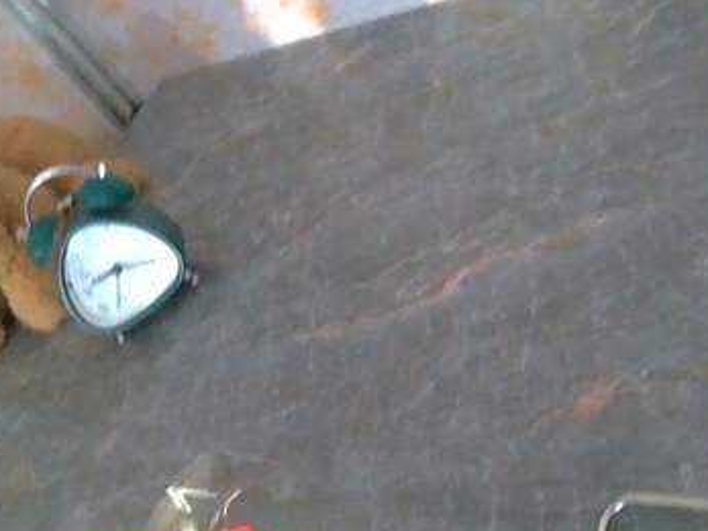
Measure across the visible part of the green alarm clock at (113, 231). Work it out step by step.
Actual size ≈ 7.5 cm
Opposite edges: (57, 276), (149, 204)
Size in the image = √((149 − 57)² + (276 − 204)²) = 117 px
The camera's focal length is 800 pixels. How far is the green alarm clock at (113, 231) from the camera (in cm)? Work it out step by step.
Distance from the camera = focal length × actual size ÷ size in the image = 800 × 7.5 ÷ 117 = 51.3 cm
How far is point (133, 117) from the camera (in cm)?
85.6
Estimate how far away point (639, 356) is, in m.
0.34
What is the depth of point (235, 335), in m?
0.50
